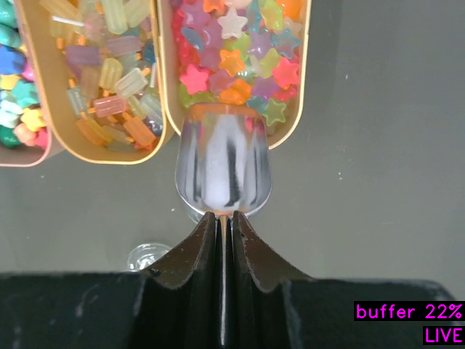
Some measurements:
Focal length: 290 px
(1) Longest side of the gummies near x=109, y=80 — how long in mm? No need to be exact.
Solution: 28 mm
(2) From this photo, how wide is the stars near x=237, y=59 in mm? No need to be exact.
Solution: 18 mm
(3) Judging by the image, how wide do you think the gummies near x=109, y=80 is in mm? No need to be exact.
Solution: 18 mm
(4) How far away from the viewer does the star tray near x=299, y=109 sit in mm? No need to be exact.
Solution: 204 mm
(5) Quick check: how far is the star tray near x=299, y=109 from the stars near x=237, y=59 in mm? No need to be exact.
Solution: 64 mm
